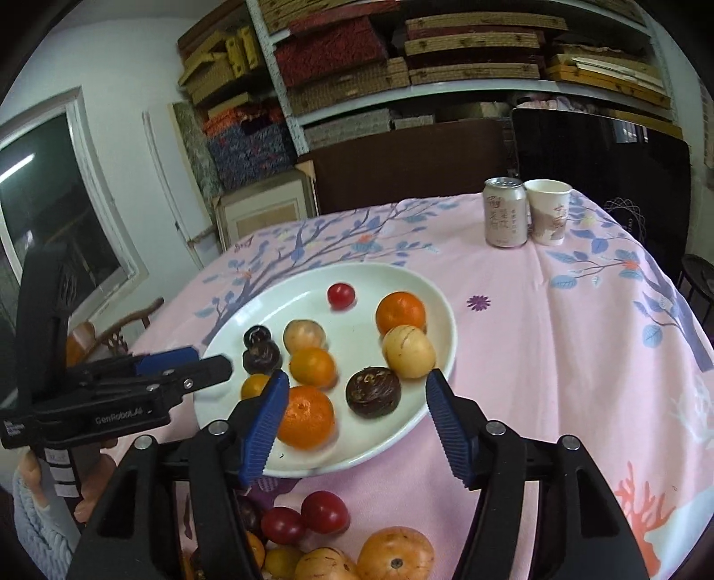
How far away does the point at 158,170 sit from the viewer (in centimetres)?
100.8

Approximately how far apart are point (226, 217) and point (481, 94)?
140.6 centimetres

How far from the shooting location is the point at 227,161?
1292 millimetres

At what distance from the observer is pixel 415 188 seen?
103.8 centimetres

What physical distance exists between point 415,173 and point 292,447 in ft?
3.54

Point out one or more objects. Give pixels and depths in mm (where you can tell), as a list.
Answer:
- pink tablecloth [558,357]: 186 mm
- orange persimmon [395,558]
- dark water chestnut [374,391]
- drink can [505,212]: 309 mm
- pale round fruit [408,351]: 190 mm
- orange mandarin [308,417]: 173 mm

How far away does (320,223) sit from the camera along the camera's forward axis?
583mm

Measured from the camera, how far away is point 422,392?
18.7 cm

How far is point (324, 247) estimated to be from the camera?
18.94 inches

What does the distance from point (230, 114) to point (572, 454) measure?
1724mm

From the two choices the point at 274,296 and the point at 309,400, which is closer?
the point at 309,400

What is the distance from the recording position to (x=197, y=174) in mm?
1237

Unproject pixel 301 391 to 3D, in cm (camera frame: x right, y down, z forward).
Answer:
(-4.0, 6.1, 18.2)

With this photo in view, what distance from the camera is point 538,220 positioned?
30.9 cm

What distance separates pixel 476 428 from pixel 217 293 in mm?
496

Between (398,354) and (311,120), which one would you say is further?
(311,120)

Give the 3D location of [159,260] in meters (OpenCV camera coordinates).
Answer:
(-1.011, -0.224, 1.111)

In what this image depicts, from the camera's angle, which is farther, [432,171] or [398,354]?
[432,171]
